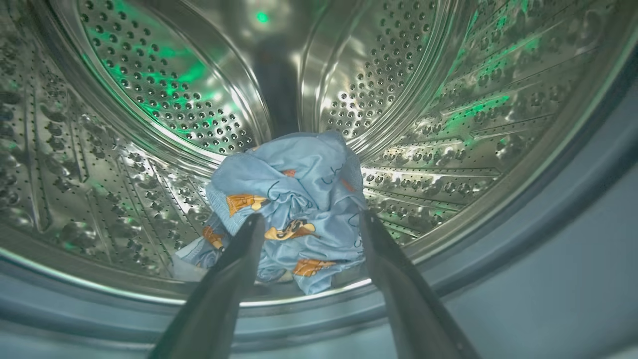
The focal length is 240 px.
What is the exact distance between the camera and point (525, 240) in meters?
0.137

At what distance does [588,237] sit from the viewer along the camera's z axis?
0.358 feet

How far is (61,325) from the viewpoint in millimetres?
125

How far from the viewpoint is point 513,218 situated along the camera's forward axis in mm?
147

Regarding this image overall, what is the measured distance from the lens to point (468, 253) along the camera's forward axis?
163 millimetres

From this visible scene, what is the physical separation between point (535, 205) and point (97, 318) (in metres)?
0.267

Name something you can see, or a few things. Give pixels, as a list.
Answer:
- clothes [294,199]
- drum [149,99]

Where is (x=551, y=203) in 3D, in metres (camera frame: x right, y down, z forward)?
(0.127, 0.007, 0.128)

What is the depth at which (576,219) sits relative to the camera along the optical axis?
116mm

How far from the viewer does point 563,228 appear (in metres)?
0.120

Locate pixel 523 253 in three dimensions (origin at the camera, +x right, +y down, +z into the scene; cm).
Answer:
(11.8, 3.7, 13.6)

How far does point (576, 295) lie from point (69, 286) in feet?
0.906

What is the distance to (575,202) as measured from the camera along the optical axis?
4.62 inches

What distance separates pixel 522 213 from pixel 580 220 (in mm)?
29
